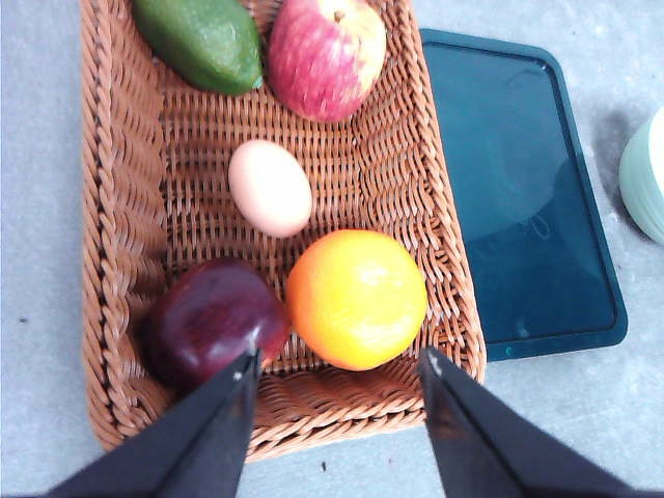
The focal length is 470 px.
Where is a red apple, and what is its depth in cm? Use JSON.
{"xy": [326, 58], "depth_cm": 26.7}
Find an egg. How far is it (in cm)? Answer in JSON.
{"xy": [269, 188], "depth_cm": 26.1}
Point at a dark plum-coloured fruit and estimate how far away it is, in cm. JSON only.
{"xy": [214, 322], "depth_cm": 21.0}
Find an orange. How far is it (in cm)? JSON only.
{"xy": [356, 299], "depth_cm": 23.9}
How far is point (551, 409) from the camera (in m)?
0.35
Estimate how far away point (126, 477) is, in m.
0.07
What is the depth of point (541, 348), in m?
0.35
